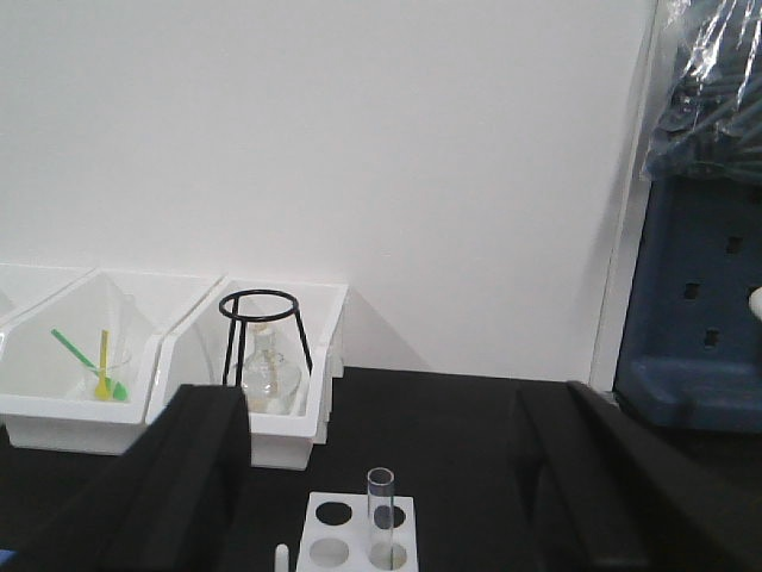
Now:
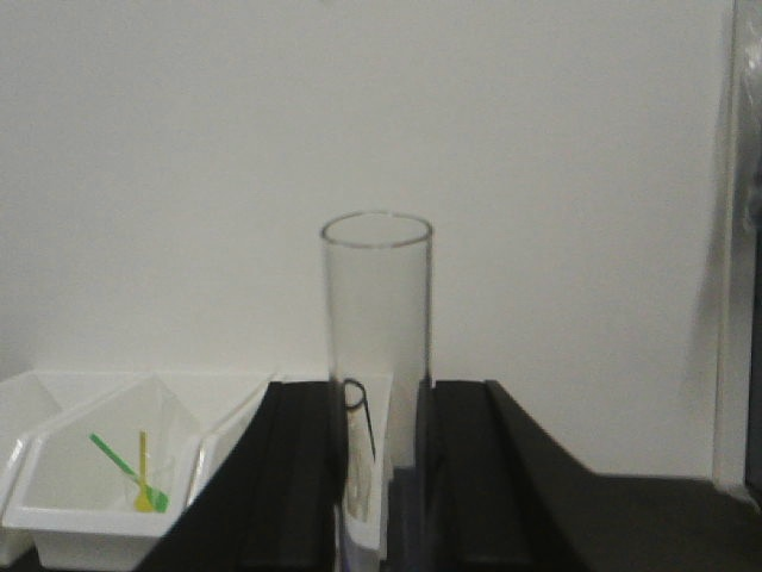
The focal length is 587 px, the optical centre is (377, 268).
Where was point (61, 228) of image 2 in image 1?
[1, 125]
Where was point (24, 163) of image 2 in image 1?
out of view
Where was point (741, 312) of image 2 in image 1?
[629, 247]
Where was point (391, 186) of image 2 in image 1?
[338, 111]
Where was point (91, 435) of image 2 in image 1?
[52, 330]
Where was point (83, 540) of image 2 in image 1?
[51, 422]
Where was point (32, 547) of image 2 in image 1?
[2, 426]
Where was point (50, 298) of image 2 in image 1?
out of view
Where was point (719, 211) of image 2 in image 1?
[624, 158]
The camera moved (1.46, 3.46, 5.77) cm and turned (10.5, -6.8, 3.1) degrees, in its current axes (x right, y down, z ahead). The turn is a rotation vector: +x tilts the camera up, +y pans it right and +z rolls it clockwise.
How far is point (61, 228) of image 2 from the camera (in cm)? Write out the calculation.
In image 1: (1, 125)
Lens distortion: small
With the camera's turn undone = (1, 125) rotated by (-10.5, 6.8, -3.1) degrees = (96, 258)
Disparity in x = 96 - 61 = 35 px
Pixels from centre = 96 - 377 = -281 px
Depth = (focal length * move right - pixels from centre * move ahead) / disparity = (587 * 1.46 - (-281) * 5.77) / 35 = (857.02 - (-1621.37)) / 35 = 2478.39 / 35 = 70.8 cm
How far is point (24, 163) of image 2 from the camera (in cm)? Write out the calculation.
In image 1: out of view, so can't triangulate
Depth: about 69.6 cm
